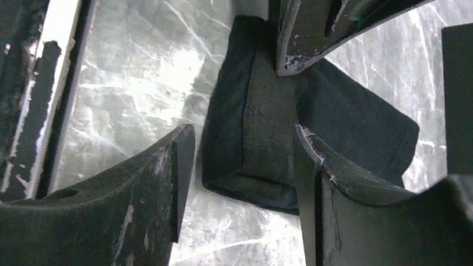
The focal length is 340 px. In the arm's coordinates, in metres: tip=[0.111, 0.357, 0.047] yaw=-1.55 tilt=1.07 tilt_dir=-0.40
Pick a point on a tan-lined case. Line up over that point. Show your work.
Tan-lined case: at (471, 101)
Going straight down, the gripper lands at: (210, 131)
Gap right in the picture ≈ 0.274 m
Gap up in the picture ≈ 0.018 m
Picture right, in the arm's axes = (cos(yaw), sin(yaw)) = (cos(-1.55), sin(-1.55)) = (0.021, -1.000)
Picture up, in the arm's axes = (-sin(yaw), cos(yaw)) = (1.000, 0.021)
Move = gap right × picture right + gap up × picture up = 0.274 × (0.021, -1.000) + 0.018 × (1.000, 0.021) = (0.024, -0.274) m
Target = tip + move = (0.111, 0.357) + (0.024, -0.274) = (0.135, 0.083) m
Distance to move = √(0.024² + (-0.274)²) = 0.275 m
Lined up before moving (within 0.02 m)? 0.275 ≥ 0.02, so no
